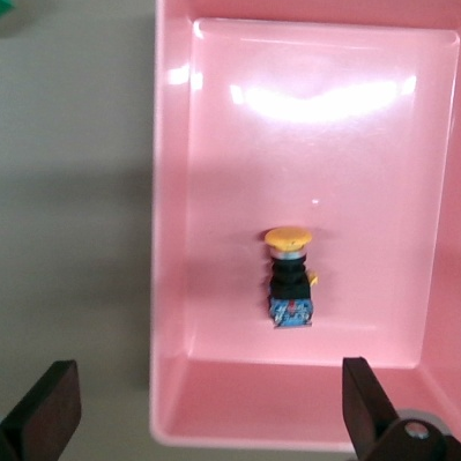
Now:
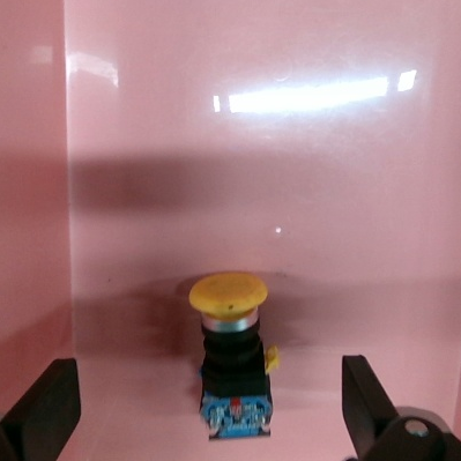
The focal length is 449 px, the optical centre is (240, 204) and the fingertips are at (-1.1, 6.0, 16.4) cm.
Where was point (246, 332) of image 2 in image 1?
[298, 260]
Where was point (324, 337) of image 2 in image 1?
[344, 270]
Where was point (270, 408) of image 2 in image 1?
[312, 308]
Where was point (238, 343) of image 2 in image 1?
[294, 266]
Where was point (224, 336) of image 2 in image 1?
[286, 262]
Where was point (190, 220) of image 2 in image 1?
[263, 193]
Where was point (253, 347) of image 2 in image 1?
[302, 269]
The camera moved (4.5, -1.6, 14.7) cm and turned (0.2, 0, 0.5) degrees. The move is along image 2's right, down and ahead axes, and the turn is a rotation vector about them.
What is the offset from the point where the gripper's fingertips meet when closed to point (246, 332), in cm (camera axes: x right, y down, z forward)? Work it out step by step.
In image 1: (298, 260)
Lens distortion: small
Without the rotation = (298, 260) rotated by (-0.2, 0, -0.5) degrees = (299, 261)
Parallax in y = 261 - 332 = -71 px
Pixels from centre = 261 - 204 = 57 px
Depth = (focal length * move down - pixels from centre * move ahead) / parallax = (449 * (-1.6) - 57 * 14.7) / (-71) = (-718.4 - 837.9) / (-71) = -1556.3 / (-71) = 21.9 cm
Right of the camera = (x - centre x) * depth / focal length = (246 - 240) * 21.9 / 449 = 0.3 cm
Down from the camera = (y - centre y) * depth / focal length = (332 - 204) * 21.9 / 449 = 6.2 cm
From the fingertips = (right, down, depth) - fingertips = (0.3, 6.2, 21.9) - (-1.1, 6.0, 16.4) = (1.4, 0.2, 5.5) cm
Would the fingertips close on that exact spot? no
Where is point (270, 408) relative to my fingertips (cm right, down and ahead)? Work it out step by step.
In image 1: (312, 308)
Lens distortion: small
Without the rotation = (312, 308) rotated by (-0.2, 0, -0.5) degrees = (313, 309)
Parallax in y = 309 - 408 = -99 px
Pixels from centre = 309 - 204 = 105 px
Depth = (focal length * move down - pixels from centre * move ahead) / parallax = (449 * (-1.6) - 105 * 14.7) / (-99) = (-718.4 - 1543.5) / (-99) = -2261.9 / (-99) = 22.8 cm
Right of the camera = (x - centre x) * depth / focal length = (270 - 240) * 22.8 / 449 = 1.5 cm
Down from the camera = (y - centre y) * depth / focal length = (408 - 204) * 22.8 / 449 = 10.4 cm
From the fingertips = (right, down, depth) - fingertips = (1.5, 10.4, 22.8) - (-1.1, 6.0, 16.4) = (2.6, 4.4, 6.4) cm
Would the fingertips close on that exact spot? no
